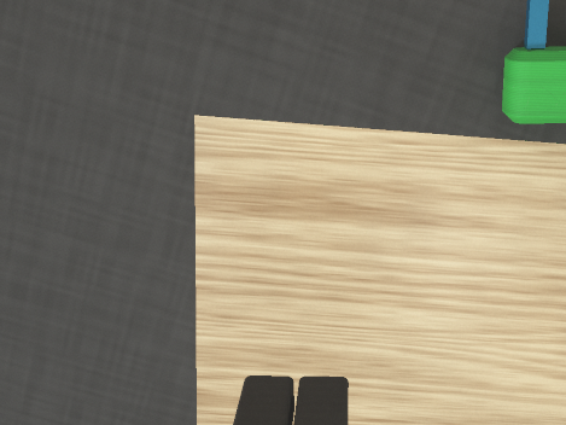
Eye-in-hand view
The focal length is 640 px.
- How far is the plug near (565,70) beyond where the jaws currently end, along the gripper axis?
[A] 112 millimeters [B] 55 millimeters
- A
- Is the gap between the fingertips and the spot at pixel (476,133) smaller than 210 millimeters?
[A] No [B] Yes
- B
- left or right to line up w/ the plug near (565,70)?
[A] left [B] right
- B
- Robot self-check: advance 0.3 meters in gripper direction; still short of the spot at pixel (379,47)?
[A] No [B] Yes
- A
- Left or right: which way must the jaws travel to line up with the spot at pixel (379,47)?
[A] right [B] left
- A
